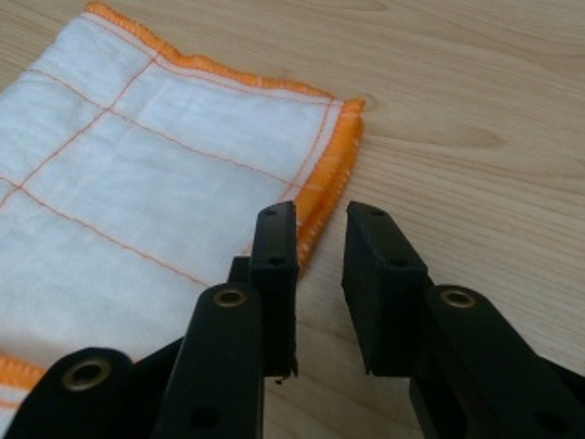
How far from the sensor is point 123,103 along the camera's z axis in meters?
0.155

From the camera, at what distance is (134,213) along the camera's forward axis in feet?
0.434

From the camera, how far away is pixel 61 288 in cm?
12.0

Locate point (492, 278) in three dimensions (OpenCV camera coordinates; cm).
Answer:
(6.5, 1.9, 13.1)

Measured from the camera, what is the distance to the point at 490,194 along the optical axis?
14.7 centimetres

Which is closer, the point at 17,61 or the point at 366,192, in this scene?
the point at 366,192

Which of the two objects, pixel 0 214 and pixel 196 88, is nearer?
pixel 0 214

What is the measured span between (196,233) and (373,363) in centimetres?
7.2

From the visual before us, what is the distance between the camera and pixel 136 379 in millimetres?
60

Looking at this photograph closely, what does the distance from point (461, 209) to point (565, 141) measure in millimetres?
56

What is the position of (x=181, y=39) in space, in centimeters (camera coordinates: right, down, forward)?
(-5.4, -8.8, 19.1)

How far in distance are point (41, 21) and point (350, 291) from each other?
21.2 centimetres

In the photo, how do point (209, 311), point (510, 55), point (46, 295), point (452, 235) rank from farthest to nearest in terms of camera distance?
point (510, 55) > point (452, 235) > point (46, 295) > point (209, 311)

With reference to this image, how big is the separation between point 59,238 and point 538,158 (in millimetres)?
175

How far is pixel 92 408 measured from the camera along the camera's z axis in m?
0.052

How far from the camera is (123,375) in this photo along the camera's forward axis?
5.7 cm

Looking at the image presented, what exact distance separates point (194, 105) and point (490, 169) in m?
0.117

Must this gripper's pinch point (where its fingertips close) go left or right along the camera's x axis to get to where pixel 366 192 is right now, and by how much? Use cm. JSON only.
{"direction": "right", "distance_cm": 2.2}

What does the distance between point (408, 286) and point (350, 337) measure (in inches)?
2.07

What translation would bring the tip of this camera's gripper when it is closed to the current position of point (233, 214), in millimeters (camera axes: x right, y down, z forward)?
(-25, -8, 20)

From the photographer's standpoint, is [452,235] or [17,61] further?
[17,61]

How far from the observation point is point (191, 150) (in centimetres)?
14.5

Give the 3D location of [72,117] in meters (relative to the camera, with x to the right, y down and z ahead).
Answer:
(-0.083, -0.038, 0.147)

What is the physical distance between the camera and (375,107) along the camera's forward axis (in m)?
0.168

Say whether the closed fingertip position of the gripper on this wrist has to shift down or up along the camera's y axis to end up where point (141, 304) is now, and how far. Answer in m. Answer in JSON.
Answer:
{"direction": "down", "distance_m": 0.019}

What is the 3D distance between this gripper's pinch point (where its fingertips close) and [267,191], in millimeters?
32

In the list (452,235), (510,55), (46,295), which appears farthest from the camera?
(510,55)
